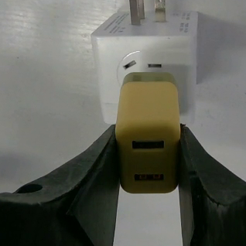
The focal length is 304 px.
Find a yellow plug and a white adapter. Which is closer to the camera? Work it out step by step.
Yellow plug: at (148, 135), depth ≈ 12.4 cm
White adapter: at (140, 46), depth ≈ 16.4 cm
Compare the depths: 12.4 < 16.4
Closer: yellow plug
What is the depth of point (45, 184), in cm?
7.7
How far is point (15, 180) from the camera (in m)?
0.312
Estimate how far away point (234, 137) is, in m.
0.255
